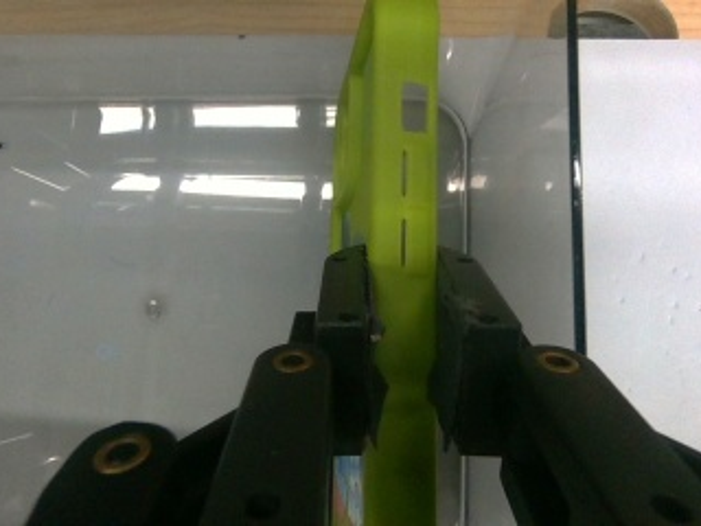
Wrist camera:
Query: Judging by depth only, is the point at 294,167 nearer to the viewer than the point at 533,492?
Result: no
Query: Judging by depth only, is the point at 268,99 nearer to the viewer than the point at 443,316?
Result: no
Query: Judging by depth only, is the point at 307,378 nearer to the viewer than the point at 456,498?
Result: yes
